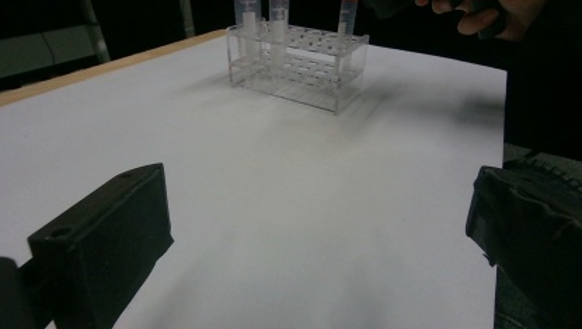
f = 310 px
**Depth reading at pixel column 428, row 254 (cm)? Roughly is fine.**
20 cm

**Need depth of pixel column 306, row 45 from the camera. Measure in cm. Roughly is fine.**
34 cm

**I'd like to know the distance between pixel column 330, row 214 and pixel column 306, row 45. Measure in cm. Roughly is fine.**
21 cm

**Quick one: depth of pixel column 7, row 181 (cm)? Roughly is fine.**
24 cm

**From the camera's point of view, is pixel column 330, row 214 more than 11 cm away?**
yes

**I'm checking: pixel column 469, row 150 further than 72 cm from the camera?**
no

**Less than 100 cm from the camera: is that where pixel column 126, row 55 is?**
no

